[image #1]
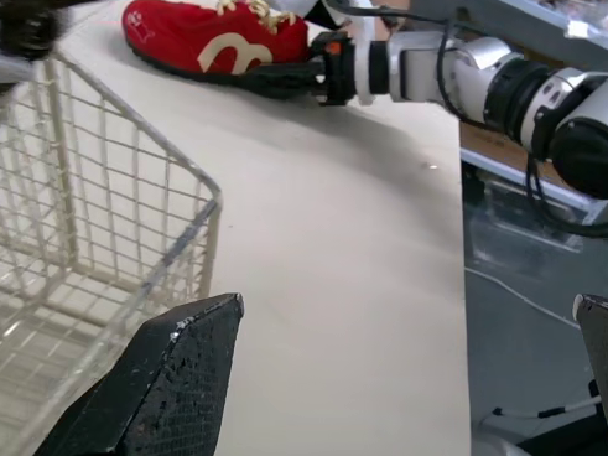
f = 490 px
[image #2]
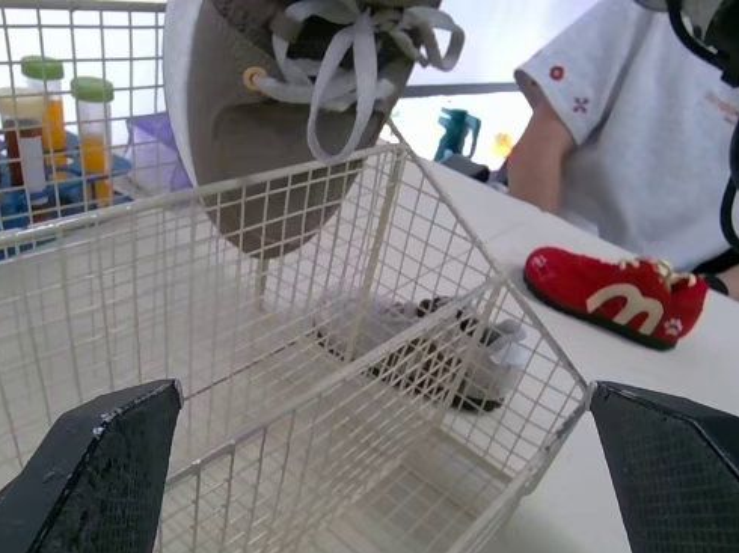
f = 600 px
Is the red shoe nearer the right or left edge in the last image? right
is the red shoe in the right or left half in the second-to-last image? left
